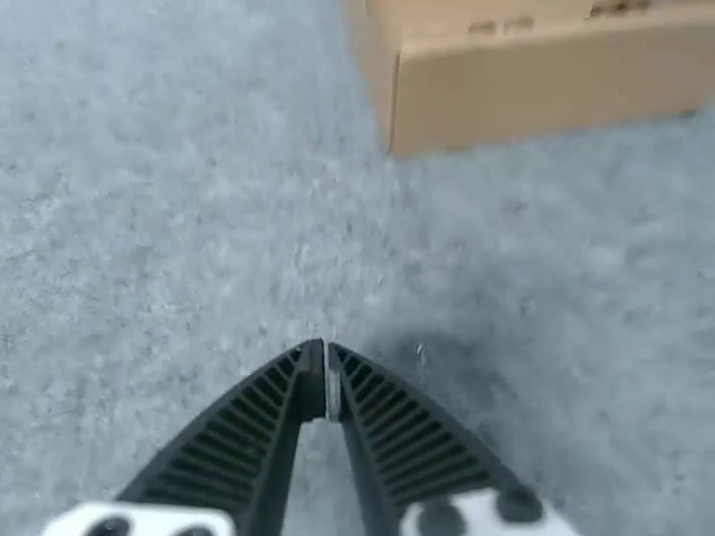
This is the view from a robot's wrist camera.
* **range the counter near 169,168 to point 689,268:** 26.2 cm.
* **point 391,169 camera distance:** 26.8 cm.
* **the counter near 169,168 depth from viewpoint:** 26.6 cm.
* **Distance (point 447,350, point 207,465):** 14.4 cm.
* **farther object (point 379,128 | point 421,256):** Point 379,128.
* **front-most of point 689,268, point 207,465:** Point 207,465.
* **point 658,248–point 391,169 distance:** 13.5 cm.
